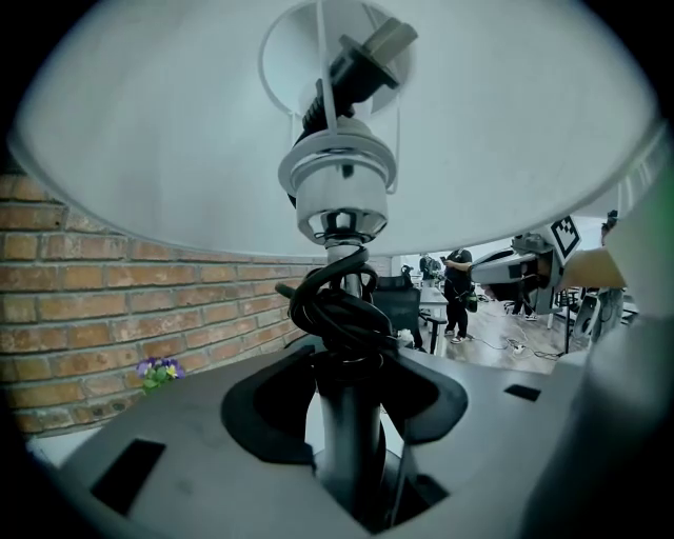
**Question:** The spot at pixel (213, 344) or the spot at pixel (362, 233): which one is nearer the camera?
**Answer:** Depth-wise, of the spot at pixel (213, 344) and the spot at pixel (362, 233), the nearer is the spot at pixel (362, 233).

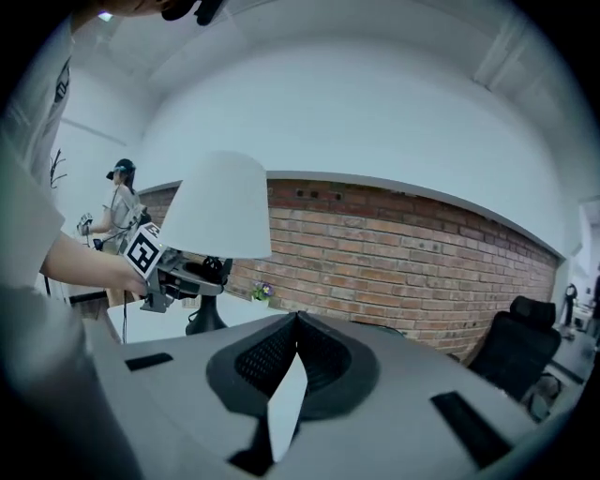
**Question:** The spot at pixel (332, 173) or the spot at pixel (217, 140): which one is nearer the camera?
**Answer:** Depth-wise, of the spot at pixel (332, 173) and the spot at pixel (217, 140), the nearer is the spot at pixel (332, 173).

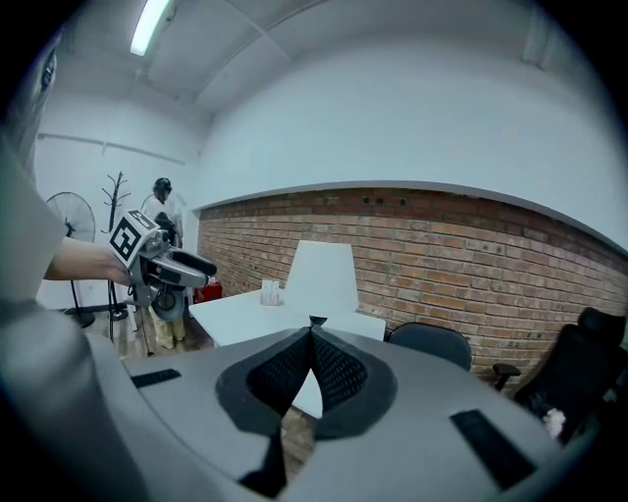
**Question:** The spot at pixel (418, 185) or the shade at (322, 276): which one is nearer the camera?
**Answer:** Depth-wise, of the spot at pixel (418, 185) and the shade at (322, 276), the nearer is the shade at (322, 276).

